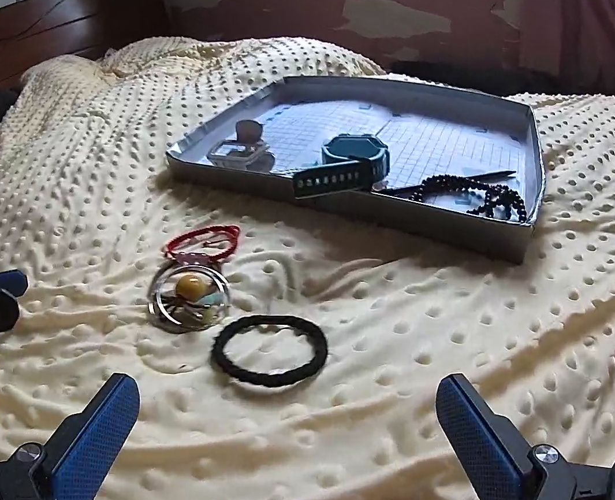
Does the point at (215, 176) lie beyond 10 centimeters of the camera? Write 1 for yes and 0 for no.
1
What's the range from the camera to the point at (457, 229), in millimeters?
That's 220 millimeters.
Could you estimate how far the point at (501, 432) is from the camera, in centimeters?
Approximately 7.3 centimeters.
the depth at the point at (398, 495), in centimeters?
Close to 10.3 centimeters.
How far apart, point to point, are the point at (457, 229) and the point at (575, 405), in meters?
roughly 0.133 meters
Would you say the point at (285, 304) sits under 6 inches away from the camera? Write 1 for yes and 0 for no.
0
